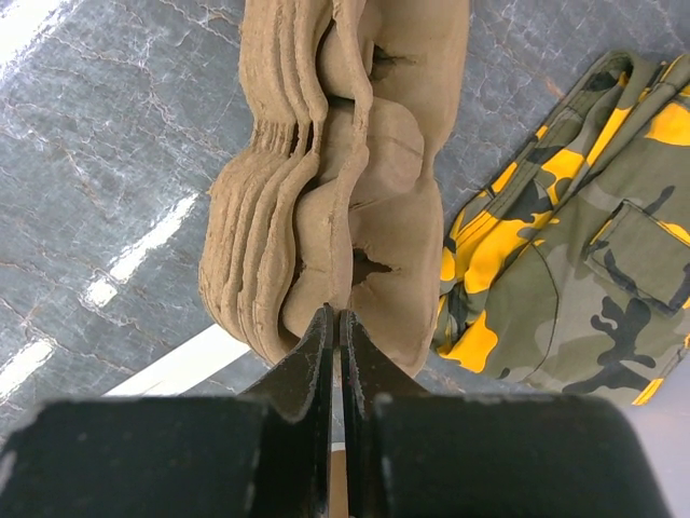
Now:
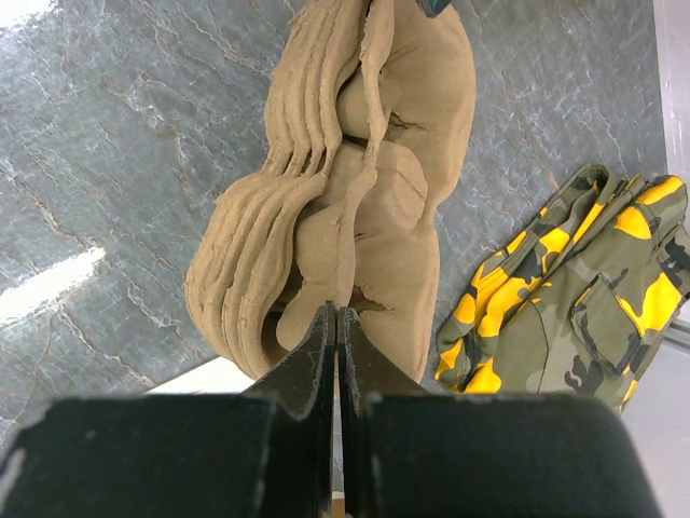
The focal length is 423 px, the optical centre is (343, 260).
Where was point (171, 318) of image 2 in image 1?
[128, 317]
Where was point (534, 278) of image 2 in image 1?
[538, 215]
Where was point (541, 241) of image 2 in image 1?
[545, 168]
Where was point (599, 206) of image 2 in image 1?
[623, 111]
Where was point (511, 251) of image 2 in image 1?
[498, 190]
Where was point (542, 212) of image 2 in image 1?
[540, 132]
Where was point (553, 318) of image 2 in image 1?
[563, 262]
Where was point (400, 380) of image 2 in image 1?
on the gripper
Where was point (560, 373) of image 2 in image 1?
[583, 319]
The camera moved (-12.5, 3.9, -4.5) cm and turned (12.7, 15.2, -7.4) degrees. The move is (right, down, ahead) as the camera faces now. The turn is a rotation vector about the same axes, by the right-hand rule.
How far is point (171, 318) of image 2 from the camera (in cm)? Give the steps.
Match in image 1: (128, 317)
Lens distortion: small
Without the rotation = (128, 317) rotated by (-12.7, -15.2, 7.4) degrees = (-74, 395)
Shift in x = -74 - 171 = -245 px
Pixels from centre = -74 - 343 = -417 px
Depth = (focal length * move right - pixels from centre * move ahead) / shift = (423 * (-12.5) - (-417) * (-4.5)) / (-245) = (-5287.5 - 1876.5) / (-245) = -7164 / (-245) = 29.2 cm
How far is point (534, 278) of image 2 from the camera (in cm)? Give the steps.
Match in image 1: (538, 215)
Lens distortion: small
Without the rotation = (538, 215) rotated by (-12.7, -15.2, 7.4) degrees = (413, 326)
Shift in x = 413 - 534 = -121 px
Pixels from centre = 413 - 343 = 70 px
Depth = (focal length * move right - pixels from centre * move ahead) / shift = (423 * (-12.5) - 70 * (-4.5)) / (-121) = (-5287.5 - (-315)) / (-121) = -4972.5 / (-121) = 41.1 cm
